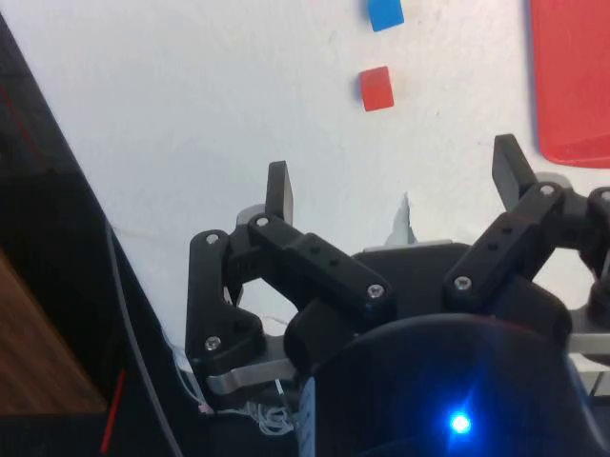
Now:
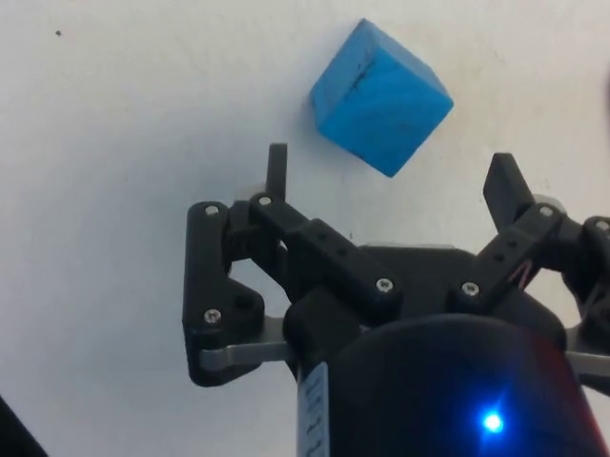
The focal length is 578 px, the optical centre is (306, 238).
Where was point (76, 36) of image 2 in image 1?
out of view
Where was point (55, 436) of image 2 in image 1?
[66, 111]
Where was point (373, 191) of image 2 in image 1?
out of view
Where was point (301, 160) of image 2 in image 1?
out of view
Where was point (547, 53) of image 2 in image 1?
out of view
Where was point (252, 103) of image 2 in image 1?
out of view
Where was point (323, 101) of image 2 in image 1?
out of view
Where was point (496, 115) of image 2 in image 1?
out of view
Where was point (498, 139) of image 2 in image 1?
out of view
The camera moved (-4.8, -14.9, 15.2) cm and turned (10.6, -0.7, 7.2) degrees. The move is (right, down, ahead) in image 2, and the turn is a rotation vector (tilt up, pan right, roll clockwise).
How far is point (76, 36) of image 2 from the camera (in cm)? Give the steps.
In image 1: out of view, so can't triangulate
Depth by eye ≈ 30.9 cm
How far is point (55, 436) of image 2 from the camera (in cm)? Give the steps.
In image 1: (66, 111)
Lens distortion: small
With the camera's turn undone = (66, 111) rotated by (-10.6, 0.7, -7.2) degrees = (71, 250)
Shift in y = 250 − 436 = -186 px
Pixels from centre = 250 − 238 = 12 px
Depth = (focal length × move down − pixels from centre × move ahead) ÷ shift = (578 × (-14.9) − 12 × 15.2) ÷ (-186) = (-8612.2 − 182.4) ÷ (-186) = -8794.6 ÷ (-186) = 47.3 cm
